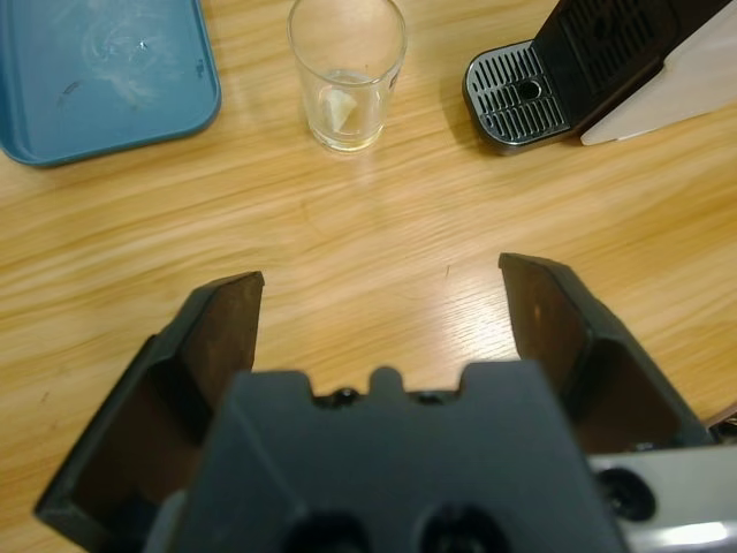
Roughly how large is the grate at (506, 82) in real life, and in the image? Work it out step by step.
Physical size ≈ 8.1 cm
Edges: (493, 50), (531, 141)
Size in the image = √((531 − 493)² + (141 − 50)²) = 99 px
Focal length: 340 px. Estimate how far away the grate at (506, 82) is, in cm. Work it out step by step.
Depth = focal length × physical size / size in the image = 340 × 8.1 / 99 = 27.8 cm
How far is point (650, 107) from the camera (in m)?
0.261
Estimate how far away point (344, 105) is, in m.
0.223
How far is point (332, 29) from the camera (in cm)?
24.2
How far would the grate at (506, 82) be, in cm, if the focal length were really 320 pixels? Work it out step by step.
Depth = focal length × physical size / size in the image = 320 × 8.1 / 99 = 26.2 cm
